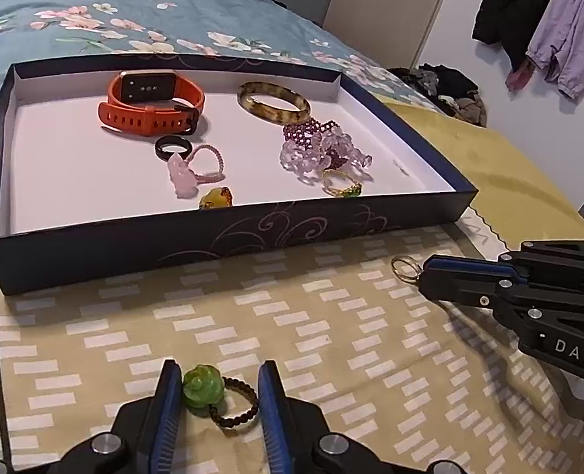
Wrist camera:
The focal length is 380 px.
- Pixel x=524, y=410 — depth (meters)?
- 0.169 meters
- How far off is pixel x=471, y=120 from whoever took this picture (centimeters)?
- 159.0 centimeters
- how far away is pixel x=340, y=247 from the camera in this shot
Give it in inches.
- 8.1 inches
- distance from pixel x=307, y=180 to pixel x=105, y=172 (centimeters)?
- 12.2 centimeters
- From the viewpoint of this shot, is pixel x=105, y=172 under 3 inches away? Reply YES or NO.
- NO
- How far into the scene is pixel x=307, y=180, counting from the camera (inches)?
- 9.5 inches
